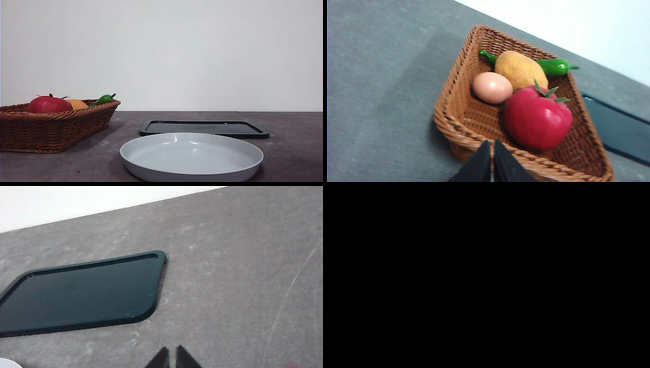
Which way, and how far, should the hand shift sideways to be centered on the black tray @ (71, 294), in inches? Roughly 5.7 in to the left for the black tray @ (71, 294).
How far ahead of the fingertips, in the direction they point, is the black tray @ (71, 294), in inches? 11.0 in in the pointing direction.
